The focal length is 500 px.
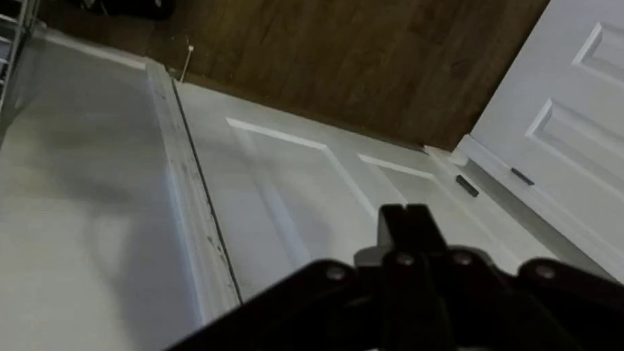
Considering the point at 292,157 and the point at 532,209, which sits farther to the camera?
the point at 532,209

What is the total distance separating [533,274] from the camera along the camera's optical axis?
119 mm

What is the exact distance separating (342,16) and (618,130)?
0.834 meters

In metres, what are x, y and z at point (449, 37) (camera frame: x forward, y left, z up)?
(1.581, -0.429, 0.430)

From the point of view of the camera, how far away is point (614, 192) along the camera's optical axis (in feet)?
4.539

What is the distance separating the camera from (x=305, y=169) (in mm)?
1187

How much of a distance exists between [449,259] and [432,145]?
172.2cm

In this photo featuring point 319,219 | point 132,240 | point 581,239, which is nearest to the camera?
point 132,240

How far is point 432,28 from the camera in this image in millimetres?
1544

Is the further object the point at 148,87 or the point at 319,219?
the point at 148,87

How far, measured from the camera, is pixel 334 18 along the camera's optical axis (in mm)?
1422

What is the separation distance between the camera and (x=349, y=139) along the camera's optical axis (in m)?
1.552

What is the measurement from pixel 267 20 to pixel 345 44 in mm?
247

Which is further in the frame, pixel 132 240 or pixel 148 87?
pixel 148 87

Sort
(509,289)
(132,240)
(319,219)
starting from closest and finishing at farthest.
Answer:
(509,289)
(132,240)
(319,219)

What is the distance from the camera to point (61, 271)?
56.0 cm

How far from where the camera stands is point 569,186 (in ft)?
4.933

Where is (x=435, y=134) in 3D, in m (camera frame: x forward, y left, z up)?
(1.780, -0.436, 0.143)

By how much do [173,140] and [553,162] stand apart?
1175 millimetres

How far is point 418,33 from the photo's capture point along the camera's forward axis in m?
1.536

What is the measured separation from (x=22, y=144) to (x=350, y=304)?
77.2cm

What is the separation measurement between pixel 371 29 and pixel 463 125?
21.60 inches

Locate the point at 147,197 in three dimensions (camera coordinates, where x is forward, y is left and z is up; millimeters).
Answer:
(763, 250, -34)
